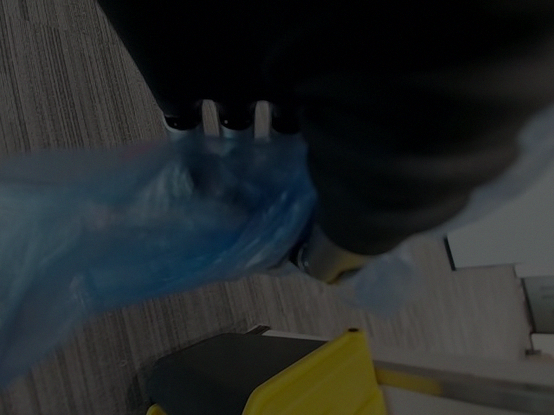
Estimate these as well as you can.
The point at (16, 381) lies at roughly 44.4 cm from the camera.
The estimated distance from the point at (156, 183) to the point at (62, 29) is 69.2 cm.
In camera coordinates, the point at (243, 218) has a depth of 13.7 cm.
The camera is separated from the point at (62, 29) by 56.3 cm.
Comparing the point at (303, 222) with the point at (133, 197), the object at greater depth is the point at (133, 197).
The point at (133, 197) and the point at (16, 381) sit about 54.2 cm from each other.
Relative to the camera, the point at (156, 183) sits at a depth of 14.4 cm.
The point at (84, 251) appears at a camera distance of 14.9 cm.
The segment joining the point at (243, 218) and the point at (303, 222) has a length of 3.2 cm.
